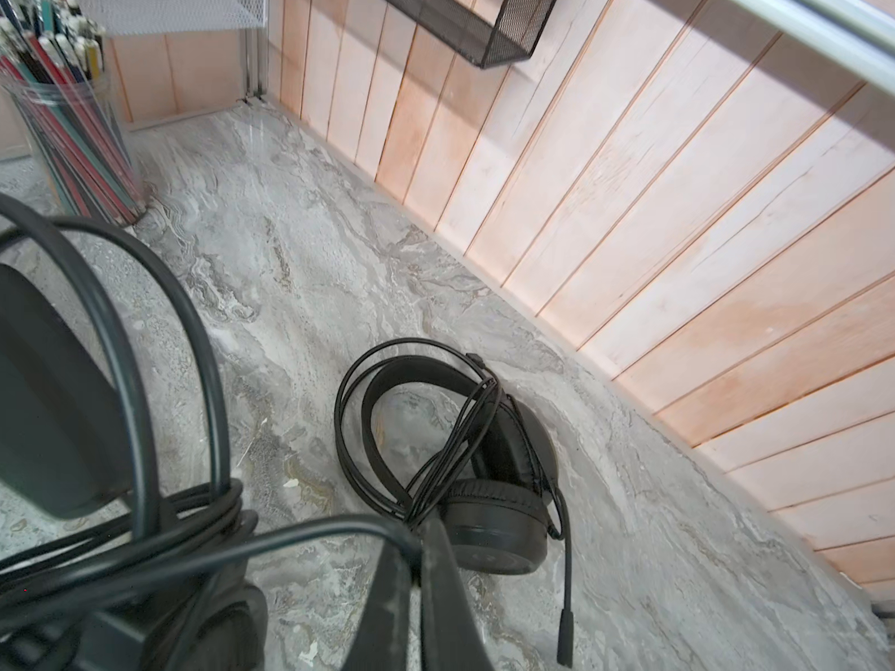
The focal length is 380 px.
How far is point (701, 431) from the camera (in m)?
0.526
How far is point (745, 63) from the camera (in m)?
0.344
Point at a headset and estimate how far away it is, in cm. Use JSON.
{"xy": [493, 507], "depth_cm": 28.7}
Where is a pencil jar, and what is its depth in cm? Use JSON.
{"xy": [76, 133], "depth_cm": 35.4}
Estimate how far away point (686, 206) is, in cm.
41.8
